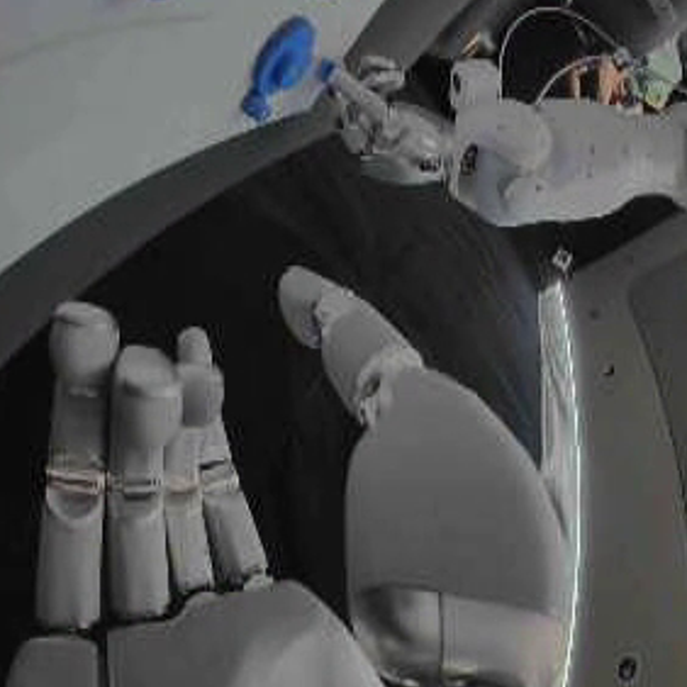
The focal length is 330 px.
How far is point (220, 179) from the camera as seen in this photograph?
1.125ft

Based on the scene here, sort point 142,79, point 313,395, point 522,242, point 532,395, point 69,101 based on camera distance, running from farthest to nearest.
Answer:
point 522,242 → point 532,395 → point 313,395 → point 142,79 → point 69,101

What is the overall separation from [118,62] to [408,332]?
103.8 centimetres

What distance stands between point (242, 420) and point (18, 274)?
0.482 meters

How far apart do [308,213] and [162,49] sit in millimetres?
821

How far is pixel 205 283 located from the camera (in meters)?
0.635

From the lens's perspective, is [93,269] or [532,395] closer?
[93,269]

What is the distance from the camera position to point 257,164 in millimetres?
412

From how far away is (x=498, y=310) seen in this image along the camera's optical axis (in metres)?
1.849

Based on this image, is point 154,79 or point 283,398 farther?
point 283,398

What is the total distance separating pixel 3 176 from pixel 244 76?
18.0cm

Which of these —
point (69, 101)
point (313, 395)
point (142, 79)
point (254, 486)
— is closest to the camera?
point (69, 101)

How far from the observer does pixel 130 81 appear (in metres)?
0.124

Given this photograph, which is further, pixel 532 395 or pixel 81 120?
pixel 532 395

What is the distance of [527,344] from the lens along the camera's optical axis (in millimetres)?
2120

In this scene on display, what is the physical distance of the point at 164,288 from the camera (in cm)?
56.5

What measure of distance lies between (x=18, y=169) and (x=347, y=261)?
91.2 cm

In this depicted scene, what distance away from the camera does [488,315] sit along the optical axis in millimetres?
1705

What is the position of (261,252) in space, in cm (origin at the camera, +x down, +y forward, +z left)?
(-18.0, 76.6, 19.1)

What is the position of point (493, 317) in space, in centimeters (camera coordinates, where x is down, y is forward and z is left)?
(-12.6, 175.1, -82.9)

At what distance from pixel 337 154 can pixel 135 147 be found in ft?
3.549

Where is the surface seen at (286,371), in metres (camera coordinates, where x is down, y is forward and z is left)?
(0.048, 0.703, 0.123)

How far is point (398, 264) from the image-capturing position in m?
1.186
